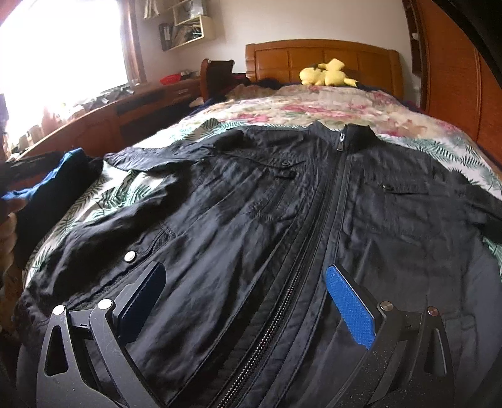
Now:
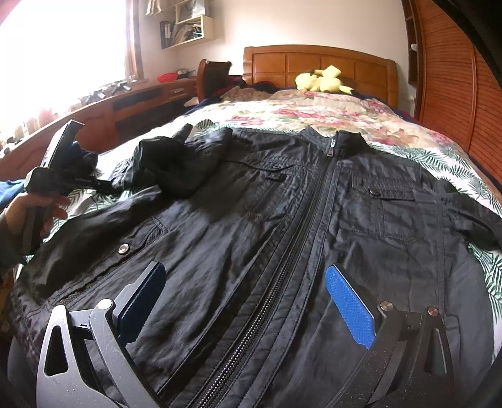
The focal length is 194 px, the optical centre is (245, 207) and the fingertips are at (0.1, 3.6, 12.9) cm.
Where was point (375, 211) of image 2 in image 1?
[389, 206]
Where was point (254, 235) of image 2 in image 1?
[265, 237]
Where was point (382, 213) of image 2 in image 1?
[396, 208]
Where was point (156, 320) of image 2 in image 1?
[164, 332]
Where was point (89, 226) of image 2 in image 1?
[95, 234]
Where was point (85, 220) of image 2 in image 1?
[90, 227]
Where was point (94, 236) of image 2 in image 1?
[100, 244]
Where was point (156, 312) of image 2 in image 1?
[164, 323]
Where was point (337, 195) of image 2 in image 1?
[350, 192]
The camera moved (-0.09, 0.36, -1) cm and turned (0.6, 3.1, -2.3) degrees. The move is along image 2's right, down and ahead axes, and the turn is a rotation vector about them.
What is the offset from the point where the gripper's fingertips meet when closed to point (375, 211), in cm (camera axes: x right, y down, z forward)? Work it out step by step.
In image 1: (389, 206)
Lens distortion: too large to triangulate
Depth ≈ 21.8 cm
Right of the camera ≈ 17.6 cm
Down from the camera ≈ 0.4 cm
From the fingertips = (right, down, depth) − fingertips = (17.6, 0.4, 21.8) − (0.1, 3.6, 12.9) = (17.5, -3.2, 8.9) cm
Is that point where the fingertips would close? no
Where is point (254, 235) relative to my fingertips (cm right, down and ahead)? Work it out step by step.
In image 1: (265, 237)
Lens distortion: small
Corrected for the turn = (265, 237) rotated by (-0.6, -3.1, 2.3) degrees = (253, 240)
Parallax in y = 240 − 235 = 5 px, too small to triangulate
Depth ≈ 20.0 cm
Right of the camera = (x − centre x) × depth / focal length = (254 − 245) × 20.0 / 194 = 0.9 cm
Down from the camera = (y − centre y) × depth / focal length = (235 − 207) × 20.0 / 194 = 2.9 cm
From the fingertips = (right, down, depth) − fingertips = (0.9, 2.9, 20.0) − (0.1, 3.6, 12.9) = (0.8, -0.7, 7.1) cm
Is that point where the fingertips would close? no
